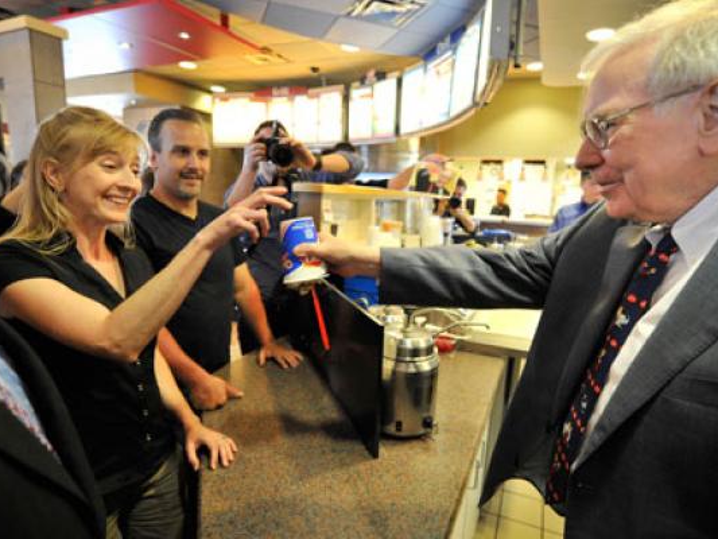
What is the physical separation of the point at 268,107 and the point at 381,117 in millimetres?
1822

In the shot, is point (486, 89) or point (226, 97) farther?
point (226, 97)

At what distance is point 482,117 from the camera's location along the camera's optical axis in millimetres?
7322

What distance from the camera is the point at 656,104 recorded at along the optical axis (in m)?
0.82

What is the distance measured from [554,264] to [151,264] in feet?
4.71

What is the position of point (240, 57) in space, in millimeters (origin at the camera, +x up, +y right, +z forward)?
(2746, -1523, 5549)

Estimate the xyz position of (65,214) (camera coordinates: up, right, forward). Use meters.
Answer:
(0.16, -0.83, 1.24)

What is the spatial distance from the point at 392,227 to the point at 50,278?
1.61m

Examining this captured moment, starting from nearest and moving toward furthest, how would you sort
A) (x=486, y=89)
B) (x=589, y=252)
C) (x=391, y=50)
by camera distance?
(x=589, y=252)
(x=486, y=89)
(x=391, y=50)

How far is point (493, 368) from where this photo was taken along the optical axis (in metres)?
1.65

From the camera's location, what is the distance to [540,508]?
97.0 inches

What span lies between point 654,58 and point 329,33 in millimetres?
4008

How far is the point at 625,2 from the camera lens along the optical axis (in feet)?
8.73

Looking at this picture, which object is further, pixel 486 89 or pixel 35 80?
pixel 35 80

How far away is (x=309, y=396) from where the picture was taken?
1429mm

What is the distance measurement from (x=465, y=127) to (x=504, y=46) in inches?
199

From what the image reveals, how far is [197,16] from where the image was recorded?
3.64 meters

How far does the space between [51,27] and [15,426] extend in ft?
14.1

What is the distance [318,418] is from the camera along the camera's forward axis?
129 centimetres

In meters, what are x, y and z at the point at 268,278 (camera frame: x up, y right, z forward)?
(-0.05, -0.51, 2.43)

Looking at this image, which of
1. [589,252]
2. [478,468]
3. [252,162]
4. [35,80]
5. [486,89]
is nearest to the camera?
[589,252]

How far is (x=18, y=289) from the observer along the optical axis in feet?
3.39

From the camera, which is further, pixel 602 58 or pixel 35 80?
pixel 35 80
